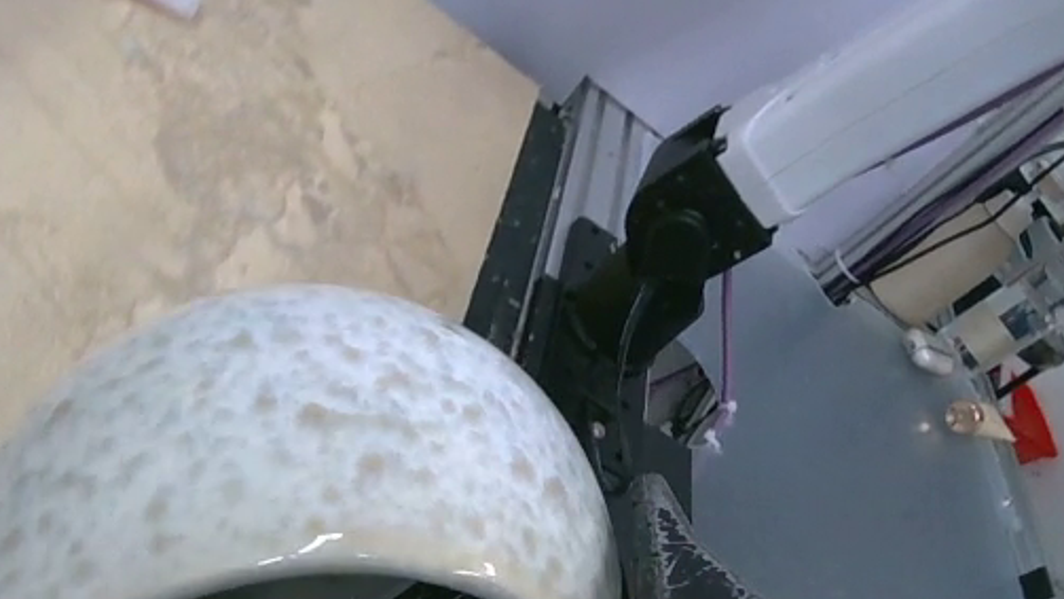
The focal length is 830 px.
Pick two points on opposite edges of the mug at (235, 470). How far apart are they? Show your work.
True size ≈ 7.3 cm
Endpoints: (1, 449), (603, 503)
Apparent size = √((603 - 1)² + (503 - 449)²) = 604 px
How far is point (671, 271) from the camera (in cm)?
43.3
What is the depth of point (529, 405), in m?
0.116
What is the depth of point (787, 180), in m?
0.407
